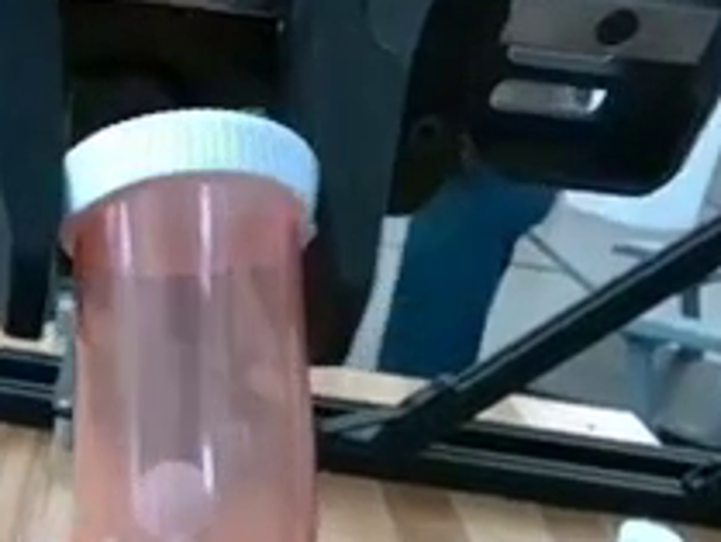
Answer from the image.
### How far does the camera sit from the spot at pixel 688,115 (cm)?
Maybe 18.8 cm.

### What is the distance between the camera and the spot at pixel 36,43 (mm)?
Estimated at 127 mm.

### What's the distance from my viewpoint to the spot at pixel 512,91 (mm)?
It's roughly 193 mm from the lens.

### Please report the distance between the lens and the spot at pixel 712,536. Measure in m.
Looks like 0.716 m.

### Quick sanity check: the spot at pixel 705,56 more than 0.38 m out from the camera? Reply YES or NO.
NO

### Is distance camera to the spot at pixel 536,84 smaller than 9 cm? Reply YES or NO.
NO

